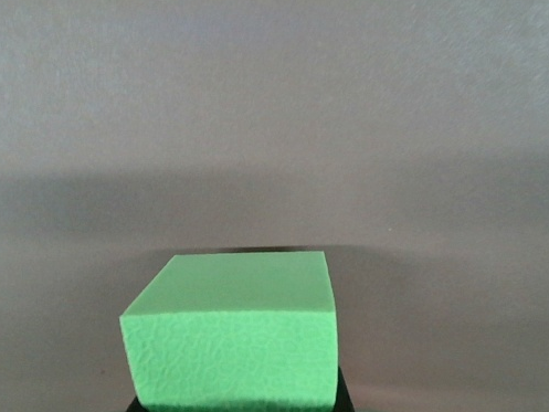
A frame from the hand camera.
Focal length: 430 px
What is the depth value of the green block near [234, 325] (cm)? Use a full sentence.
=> From the lens, the green block near [234, 325] is about 11.6 cm away.
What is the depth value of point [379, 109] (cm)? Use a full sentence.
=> From the lens, point [379, 109] is about 18.0 cm away.
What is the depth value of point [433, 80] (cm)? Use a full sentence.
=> From the lens, point [433, 80] is about 17.6 cm away.
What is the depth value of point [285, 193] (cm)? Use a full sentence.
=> From the lens, point [285, 193] is about 19.0 cm away.
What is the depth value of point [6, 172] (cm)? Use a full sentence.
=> From the lens, point [6, 172] is about 19.9 cm away.
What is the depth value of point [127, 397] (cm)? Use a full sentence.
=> From the lens, point [127, 397] is about 21.7 cm away.
